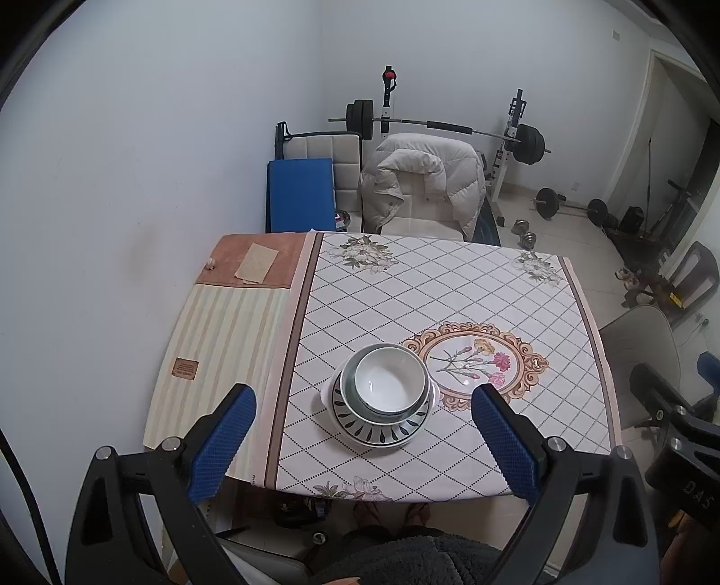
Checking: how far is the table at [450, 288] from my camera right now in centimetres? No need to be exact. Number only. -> 69
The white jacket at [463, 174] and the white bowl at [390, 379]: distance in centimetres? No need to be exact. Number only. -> 105
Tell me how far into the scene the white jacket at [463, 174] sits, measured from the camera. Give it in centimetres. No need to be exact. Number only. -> 110
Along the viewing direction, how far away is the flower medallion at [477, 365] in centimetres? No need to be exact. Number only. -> 57
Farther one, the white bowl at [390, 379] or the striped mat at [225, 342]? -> striped mat
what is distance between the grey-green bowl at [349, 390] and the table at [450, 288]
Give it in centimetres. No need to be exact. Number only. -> 40
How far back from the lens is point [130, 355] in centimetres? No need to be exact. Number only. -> 45
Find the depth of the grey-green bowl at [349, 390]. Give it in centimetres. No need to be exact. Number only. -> 44
